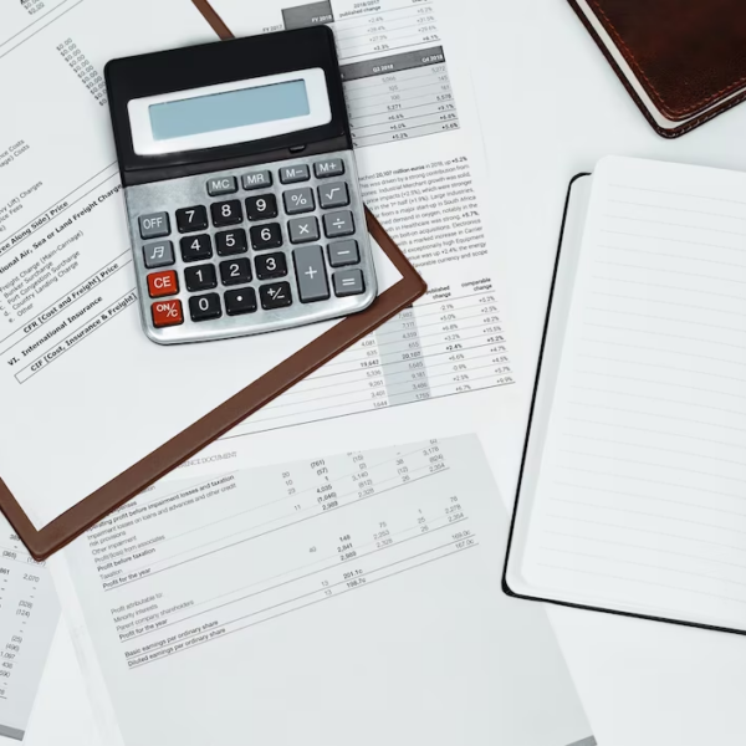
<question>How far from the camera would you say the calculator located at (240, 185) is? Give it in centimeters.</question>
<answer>Along the camera's viewing axis, the calculator located at (240, 185) is 65.1 cm out.</answer>
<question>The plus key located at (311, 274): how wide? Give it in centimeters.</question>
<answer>To grasp the plus key located at (311, 274), the gripper must open about 1.4 cm.</answer>
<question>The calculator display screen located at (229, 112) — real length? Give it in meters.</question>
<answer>The physical length of the calculator display screen located at (229, 112) comes to roughly 0.100 m.</answer>
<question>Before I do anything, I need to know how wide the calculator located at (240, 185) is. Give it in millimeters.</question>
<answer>The calculator located at (240, 185) is approximately 116 mm in width.</answer>
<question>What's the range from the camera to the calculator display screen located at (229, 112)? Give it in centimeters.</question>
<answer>From the lens, the calculator display screen located at (229, 112) is about 65.5 cm away.</answer>
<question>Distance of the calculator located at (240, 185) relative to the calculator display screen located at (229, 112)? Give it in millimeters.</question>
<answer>The Euclidean distance from the calculator display screen located at (229, 112) to the calculator located at (240, 185) measures 38 mm.</answer>
